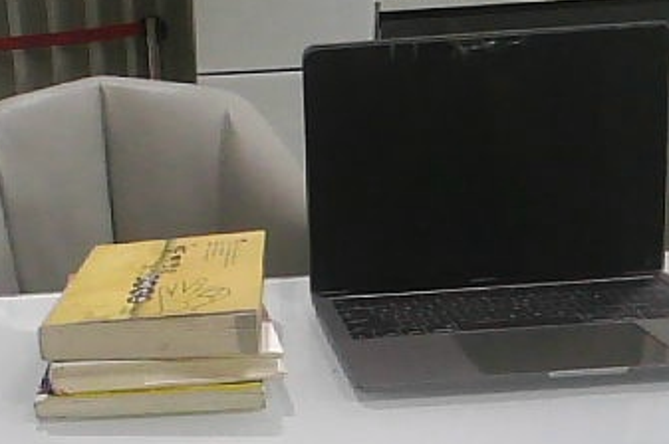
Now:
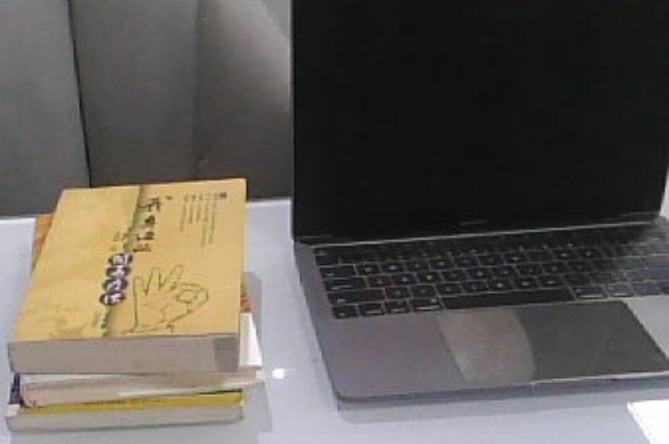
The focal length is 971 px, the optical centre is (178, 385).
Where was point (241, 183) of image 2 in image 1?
[260, 234]
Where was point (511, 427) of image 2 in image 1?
[531, 407]
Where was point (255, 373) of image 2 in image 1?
[275, 362]
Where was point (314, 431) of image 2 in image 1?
[336, 414]
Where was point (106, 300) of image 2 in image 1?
[133, 300]
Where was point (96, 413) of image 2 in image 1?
[122, 399]
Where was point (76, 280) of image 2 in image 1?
[105, 291]
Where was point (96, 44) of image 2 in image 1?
[128, 179]
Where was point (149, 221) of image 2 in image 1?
[175, 257]
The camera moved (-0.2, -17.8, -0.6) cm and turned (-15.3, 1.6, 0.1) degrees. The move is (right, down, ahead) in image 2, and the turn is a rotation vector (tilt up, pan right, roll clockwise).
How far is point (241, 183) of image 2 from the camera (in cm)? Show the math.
Same point in image 1: (260, 234)
Lens distortion: small
With the camera's turn undone = (260, 234) rotated by (15.3, -1.6, -0.1) degrees = (238, -50)
Shift in y = -50 - 183 = -233 px
Pixels from centre = -50 - 385 = -435 px
Depth = (focal length × move down - pixels from centre × move ahead) / shift = (971 × (-17.8) - (-435) × (-0.6)) / (-233) = (-17283.8 - 261) / (-233) = -17544.8 / (-233) = 75.3 cm
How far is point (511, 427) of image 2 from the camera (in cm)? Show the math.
Same point in image 1: (531, 407)
Lens distortion: small
With the camera's turn undone = (531, 407) rotated by (15.3, -1.6, -0.1) degrees = (510, 143)
Shift in y = 143 - 427 = -284 px
Pixels from centre = 143 - 385 = -242 px
Depth = (focal length × move down - pixels from centre × move ahead) / shift = (971 × (-17.8) - (-242) × (-0.6)) / (-284) = (-17283.8 - 145.2) / (-284) = -17429 / (-284) = 61.4 cm
